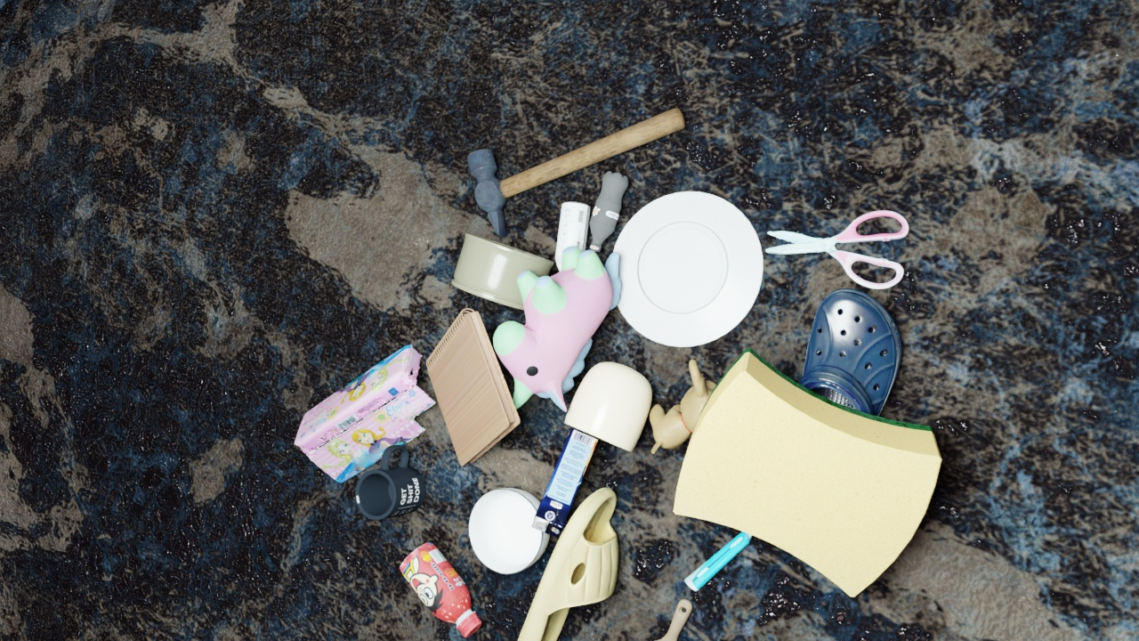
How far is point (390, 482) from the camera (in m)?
1.16
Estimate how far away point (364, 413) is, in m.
1.21
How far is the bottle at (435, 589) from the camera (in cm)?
116.0
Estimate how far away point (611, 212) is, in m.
1.10
